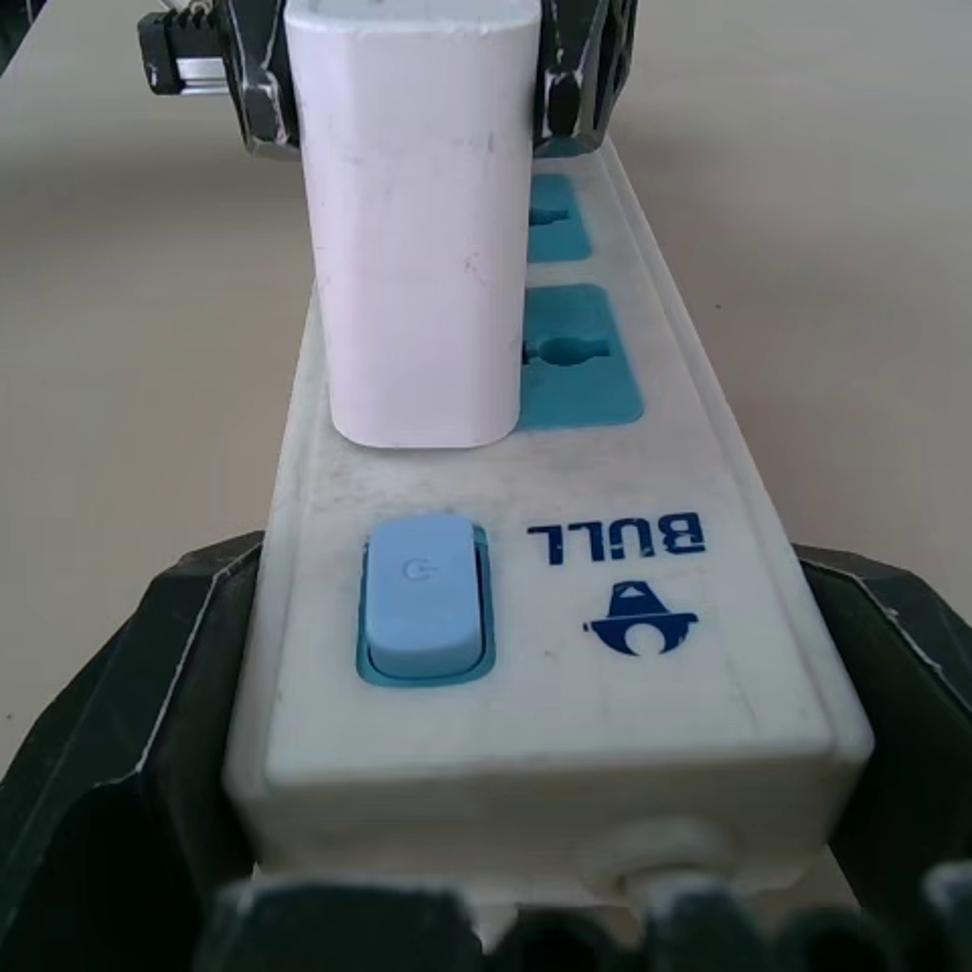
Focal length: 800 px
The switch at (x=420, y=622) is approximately 0.4 inches in width.
